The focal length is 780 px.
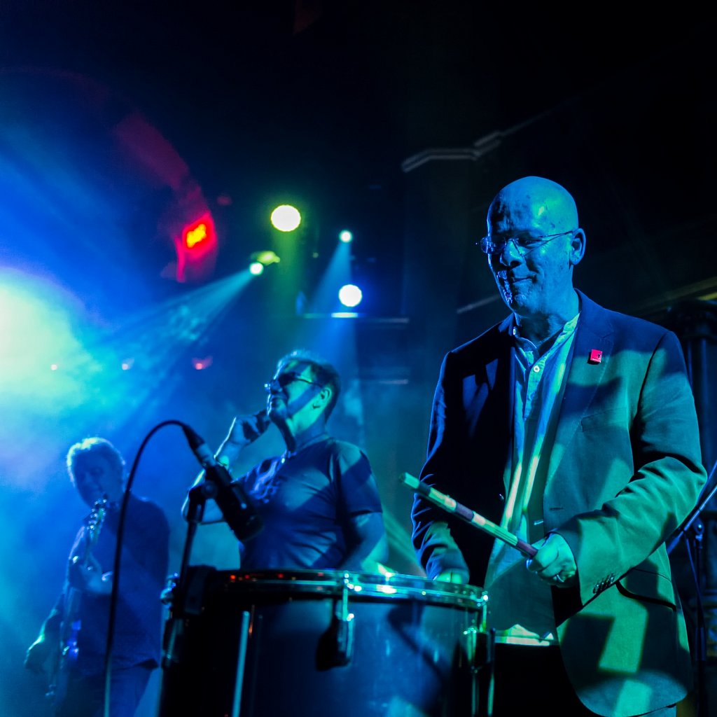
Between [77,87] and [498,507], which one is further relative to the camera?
[77,87]

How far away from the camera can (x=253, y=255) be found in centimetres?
796

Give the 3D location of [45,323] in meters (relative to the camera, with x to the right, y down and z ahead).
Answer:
(-3.03, -0.33, 7.55)

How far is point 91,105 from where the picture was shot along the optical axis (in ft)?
23.1

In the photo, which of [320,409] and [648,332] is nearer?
[648,332]

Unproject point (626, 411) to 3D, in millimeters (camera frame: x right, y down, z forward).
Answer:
(736, 145, 2148)

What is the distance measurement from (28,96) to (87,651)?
15.0ft

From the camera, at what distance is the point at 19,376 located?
7438 mm

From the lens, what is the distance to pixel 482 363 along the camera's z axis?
255cm

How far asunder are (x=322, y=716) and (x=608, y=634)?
2.43ft

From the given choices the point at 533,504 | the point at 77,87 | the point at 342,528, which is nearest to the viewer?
the point at 533,504

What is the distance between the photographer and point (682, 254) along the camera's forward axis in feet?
19.5

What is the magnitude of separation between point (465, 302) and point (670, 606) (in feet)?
20.0

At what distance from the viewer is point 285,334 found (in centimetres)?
790

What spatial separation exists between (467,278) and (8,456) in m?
4.79

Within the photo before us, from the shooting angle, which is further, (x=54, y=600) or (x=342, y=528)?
(x=54, y=600)

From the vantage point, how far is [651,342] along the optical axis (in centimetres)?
225

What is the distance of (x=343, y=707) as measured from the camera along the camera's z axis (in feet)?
5.92

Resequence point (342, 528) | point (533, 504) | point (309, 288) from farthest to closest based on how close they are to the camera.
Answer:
point (309, 288)
point (342, 528)
point (533, 504)

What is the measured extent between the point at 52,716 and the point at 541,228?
6160 mm

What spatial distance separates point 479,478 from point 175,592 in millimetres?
938

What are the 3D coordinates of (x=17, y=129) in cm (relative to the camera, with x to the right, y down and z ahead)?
(-299, -201, 685)

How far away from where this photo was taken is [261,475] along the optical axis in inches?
154
